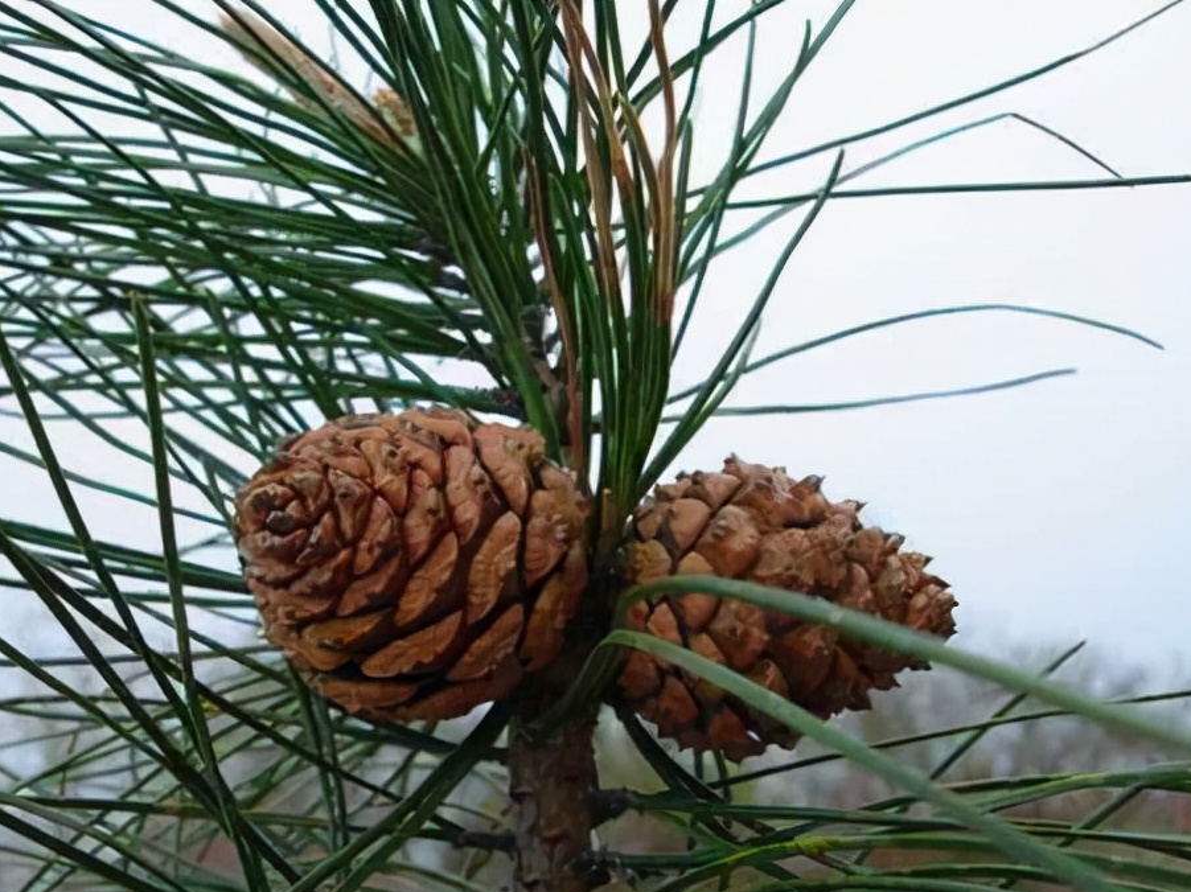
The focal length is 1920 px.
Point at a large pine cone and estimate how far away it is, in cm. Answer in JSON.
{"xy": [414, 560], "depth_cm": 31.5}
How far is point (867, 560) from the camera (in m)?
0.328
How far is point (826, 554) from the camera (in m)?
0.324
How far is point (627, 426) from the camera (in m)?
0.340
